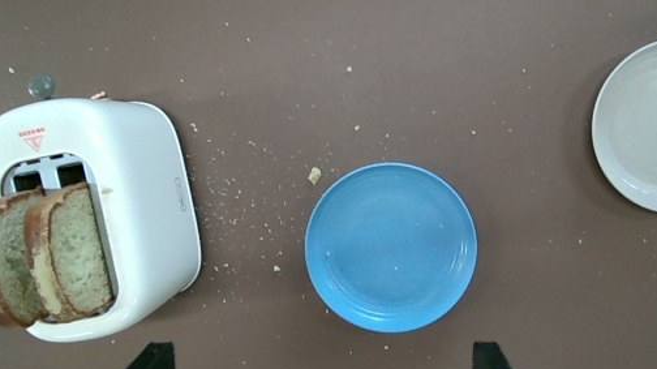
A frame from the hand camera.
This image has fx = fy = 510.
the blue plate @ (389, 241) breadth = 197mm.
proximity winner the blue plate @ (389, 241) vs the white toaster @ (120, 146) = The white toaster.
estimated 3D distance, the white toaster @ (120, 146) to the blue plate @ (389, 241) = 308mm.
